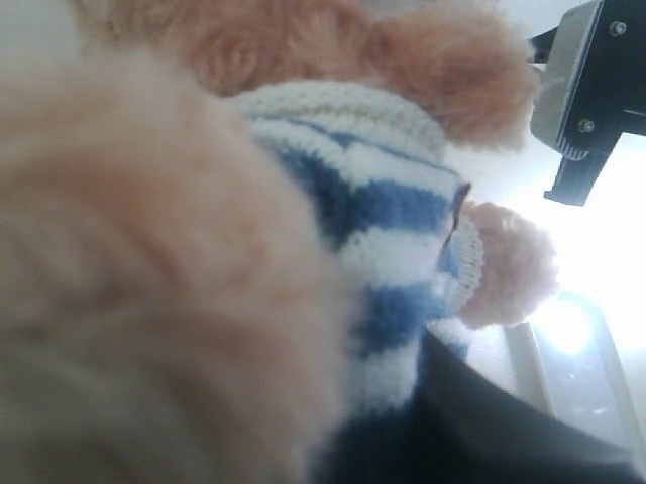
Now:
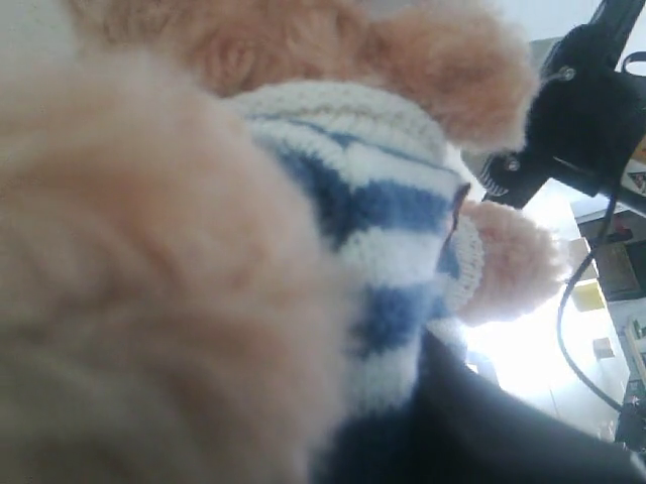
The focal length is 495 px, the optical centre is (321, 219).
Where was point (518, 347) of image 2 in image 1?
[630, 287]
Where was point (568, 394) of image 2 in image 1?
out of view
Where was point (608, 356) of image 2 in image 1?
out of view
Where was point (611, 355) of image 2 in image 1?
out of view
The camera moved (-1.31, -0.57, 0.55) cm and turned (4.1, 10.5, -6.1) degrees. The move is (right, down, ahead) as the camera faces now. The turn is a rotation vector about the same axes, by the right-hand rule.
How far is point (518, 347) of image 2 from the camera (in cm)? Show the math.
Same point in image 1: (630, 287)
Lens distortion: small
With the camera's turn undone = (630, 287) rotated by (-4.1, -10.5, 6.1) degrees = (509, 342)
Disparity in x = 509 − 518 = -9 px, too small to triangulate
Estimated depth ≈ 74.4 cm
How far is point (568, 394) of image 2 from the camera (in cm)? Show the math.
Same point in image 1: out of view, so can't triangulate
Estimated depth ≈ 88.8 cm
